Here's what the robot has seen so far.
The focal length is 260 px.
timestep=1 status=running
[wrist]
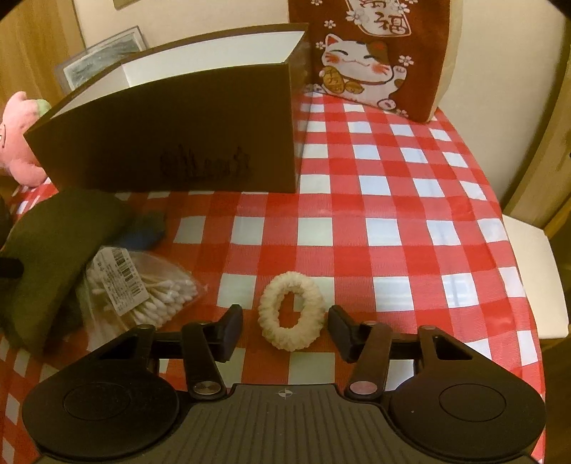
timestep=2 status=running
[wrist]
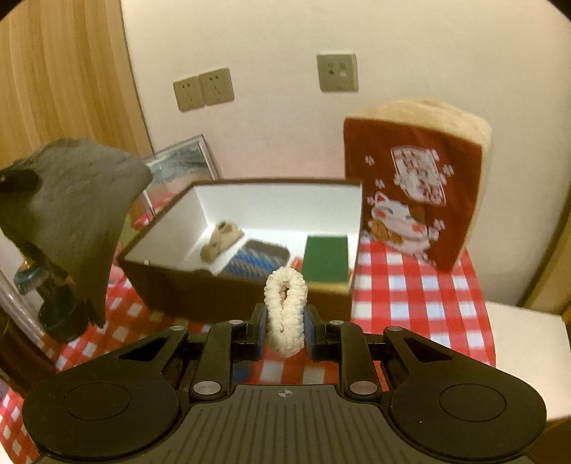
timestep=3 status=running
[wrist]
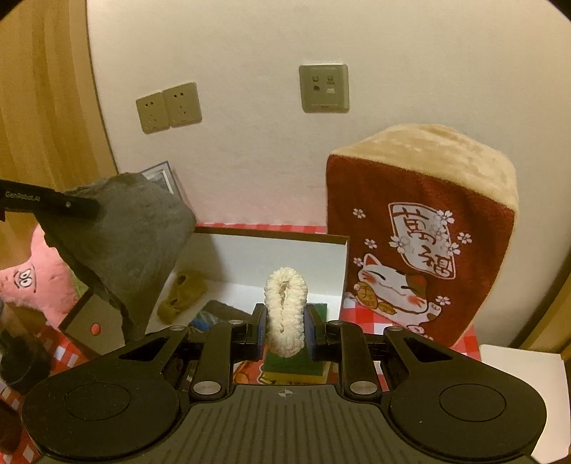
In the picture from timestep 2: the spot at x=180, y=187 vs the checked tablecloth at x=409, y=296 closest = The checked tablecloth at x=409, y=296.
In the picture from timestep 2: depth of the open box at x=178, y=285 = 328 millimetres.
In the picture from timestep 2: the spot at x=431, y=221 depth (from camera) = 363 millimetres.
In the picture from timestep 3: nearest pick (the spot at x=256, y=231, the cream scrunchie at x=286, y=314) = The cream scrunchie at x=286, y=314.
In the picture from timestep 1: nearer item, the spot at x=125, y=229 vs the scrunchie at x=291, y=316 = The scrunchie at x=291, y=316.
